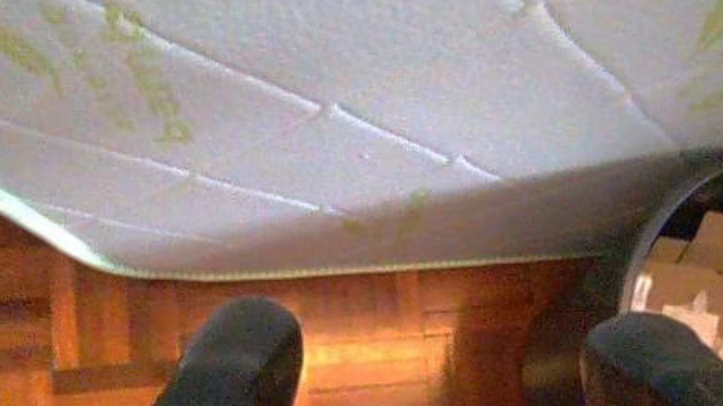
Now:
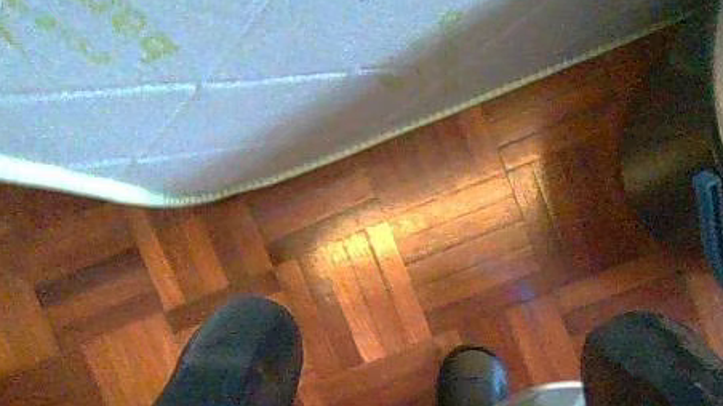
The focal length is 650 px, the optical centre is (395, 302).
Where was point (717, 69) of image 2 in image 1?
[623, 302]
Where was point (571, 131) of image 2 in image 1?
[489, 318]
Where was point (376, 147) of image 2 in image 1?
[314, 279]
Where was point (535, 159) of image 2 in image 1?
[451, 332]
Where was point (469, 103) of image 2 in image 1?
[408, 267]
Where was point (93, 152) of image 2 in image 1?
[65, 198]
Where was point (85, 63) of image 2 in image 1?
[108, 124]
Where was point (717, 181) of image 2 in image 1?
hidden
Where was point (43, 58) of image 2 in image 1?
[76, 109]
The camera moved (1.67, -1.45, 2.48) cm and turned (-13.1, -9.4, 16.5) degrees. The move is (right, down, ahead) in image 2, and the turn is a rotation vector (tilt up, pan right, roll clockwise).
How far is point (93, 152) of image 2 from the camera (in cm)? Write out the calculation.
Match in image 1: (65, 198)
Lens distortion: small
Corrected for the turn = (65, 198) rotated by (13.1, 9.4, -16.5) degrees = (141, 136)
Disparity in x = 141 - 93 = 48 px
Pixels from centre = 141 - 395 = -254 px
Depth = (focal length × move right - pixels from centre × move ahead) / disparity = (650 × 1.67 - (-254) × 2.48) / 48 = (1085.5 - (-629.92)) / 48 = 1715.42 / 48 = 35.7 cm
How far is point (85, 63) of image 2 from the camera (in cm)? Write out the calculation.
Match in image 1: (108, 124)
Lens distortion: small
Corrected for the turn = (108, 124) rotated by (13.1, 9.4, -16.5) degrees = (151, 49)
Disparity in x = 151 - 85 = 66 px
Pixels from centre = 151 - 395 = -244 px
Depth = (focal length × move right - pixels from centre × move ahead) / disparity = (650 × 1.67 - (-244) × 2.48) / 66 = (1085.5 - (-605.12)) / 66 = 1690.62 / 66 = 25.6 cm
